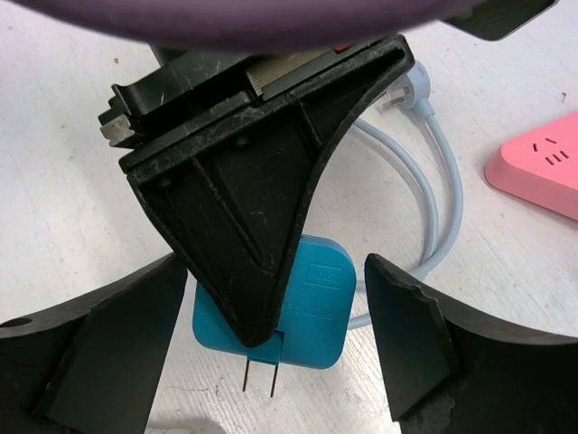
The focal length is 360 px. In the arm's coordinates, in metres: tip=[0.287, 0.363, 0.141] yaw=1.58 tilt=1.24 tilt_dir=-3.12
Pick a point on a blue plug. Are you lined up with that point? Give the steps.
Blue plug: pixel (308, 339)
Going straight down, the gripper lands at: (274, 261)
Gap right in the image ≈ 0.014 m
Gap up in the image ≈ -0.031 m
Image right, in the arm's axes = (cos(yaw), sin(yaw)) = (cos(1.58), sin(1.58)) = (-0.009, 1.000)
Image up, in the arm's axes = (-sin(yaw), cos(yaw)) = (-1.000, -0.009)
Move = gap right × image right + gap up × image up = 0.014 × (-0.009, 1.000) + (-0.031) × (-1.000, -0.009) = (0.031, 0.014) m
New position = tip + move = (0.287, 0.363) + (0.031, 0.014) = (0.318, 0.377) m
Length of the move = √(0.031² + 0.014²) = 0.034 m
Lined up (within 0.02 m)? 0.034 ≥ 0.02, so no
